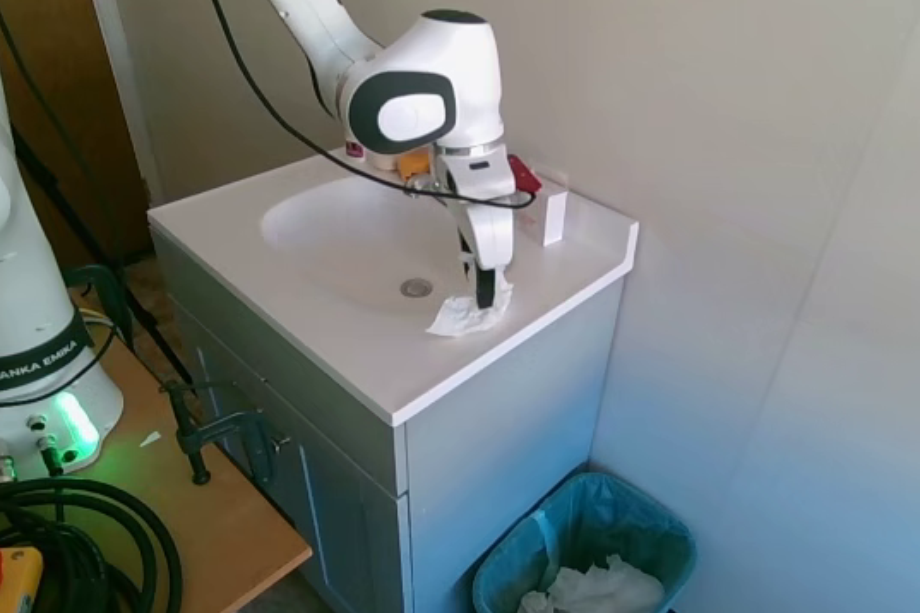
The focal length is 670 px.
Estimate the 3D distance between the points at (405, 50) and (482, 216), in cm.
18.3
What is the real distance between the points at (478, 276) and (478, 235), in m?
0.099
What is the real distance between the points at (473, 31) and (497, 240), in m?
0.213
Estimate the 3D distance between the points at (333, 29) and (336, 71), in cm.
5.1
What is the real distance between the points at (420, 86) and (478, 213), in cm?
14.2
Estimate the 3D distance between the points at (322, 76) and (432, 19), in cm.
14.4
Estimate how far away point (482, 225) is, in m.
0.718
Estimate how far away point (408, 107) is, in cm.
66.0
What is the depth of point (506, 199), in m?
0.724
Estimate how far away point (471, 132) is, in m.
0.719
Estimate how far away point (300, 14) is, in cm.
69.1
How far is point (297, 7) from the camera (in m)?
0.686
